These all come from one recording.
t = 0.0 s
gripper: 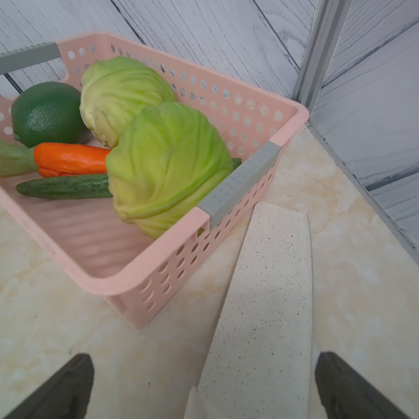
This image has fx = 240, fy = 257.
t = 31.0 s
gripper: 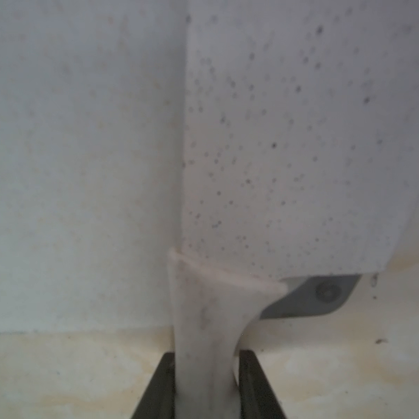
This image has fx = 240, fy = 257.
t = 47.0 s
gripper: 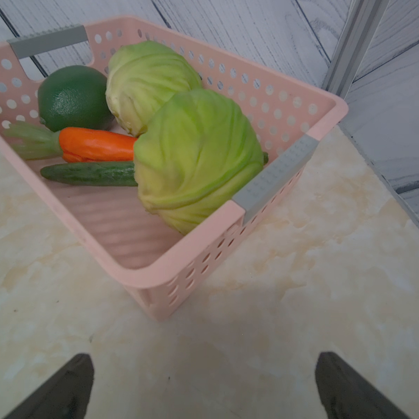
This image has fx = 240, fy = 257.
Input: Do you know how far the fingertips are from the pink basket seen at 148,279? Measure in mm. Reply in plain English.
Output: The straight-line distance between the gripper tips and the pink basket seen at 148,279 is 36 mm.
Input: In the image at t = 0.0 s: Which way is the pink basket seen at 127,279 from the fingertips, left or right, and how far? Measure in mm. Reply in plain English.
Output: Seen from the wrist camera, the pink basket seen at 127,279 is offset from the fingertips by 33 mm left.
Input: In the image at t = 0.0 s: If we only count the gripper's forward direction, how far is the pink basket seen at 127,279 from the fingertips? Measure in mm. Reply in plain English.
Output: The axial distance from the jaws to the pink basket seen at 127,279 is 13 mm.
